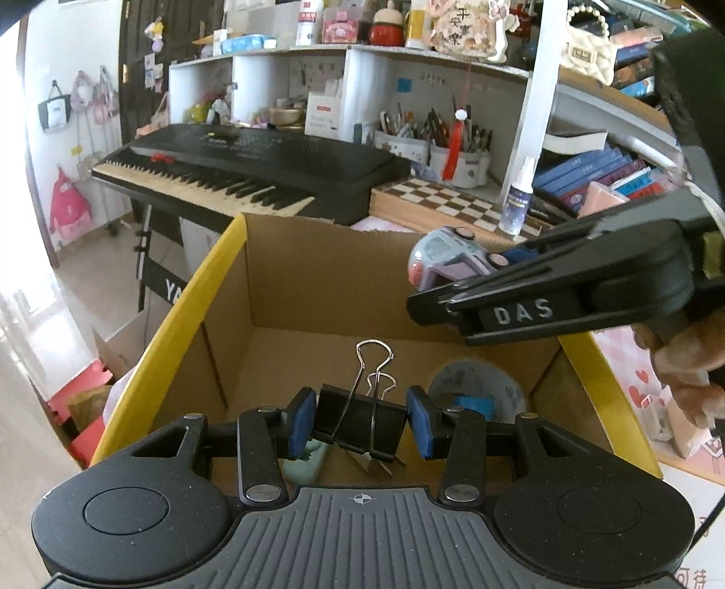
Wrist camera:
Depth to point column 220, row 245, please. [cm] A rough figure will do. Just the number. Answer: 20
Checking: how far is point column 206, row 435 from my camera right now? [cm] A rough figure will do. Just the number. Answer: 9
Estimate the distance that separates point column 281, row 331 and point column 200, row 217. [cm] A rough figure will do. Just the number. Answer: 35
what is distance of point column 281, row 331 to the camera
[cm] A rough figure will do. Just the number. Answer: 31
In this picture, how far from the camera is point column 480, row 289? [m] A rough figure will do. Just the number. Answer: 0.11
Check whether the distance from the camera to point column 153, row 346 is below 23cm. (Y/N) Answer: Y.
